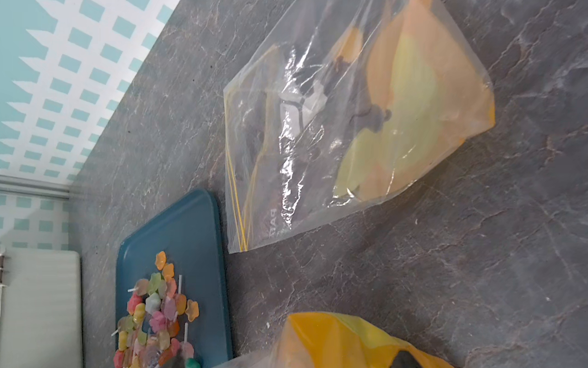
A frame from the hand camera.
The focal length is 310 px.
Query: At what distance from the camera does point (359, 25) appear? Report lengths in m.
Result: 0.256
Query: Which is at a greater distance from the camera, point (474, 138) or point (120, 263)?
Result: point (120, 263)
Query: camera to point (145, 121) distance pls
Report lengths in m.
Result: 0.521
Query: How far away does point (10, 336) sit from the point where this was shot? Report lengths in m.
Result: 0.490
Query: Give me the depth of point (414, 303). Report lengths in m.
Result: 0.190
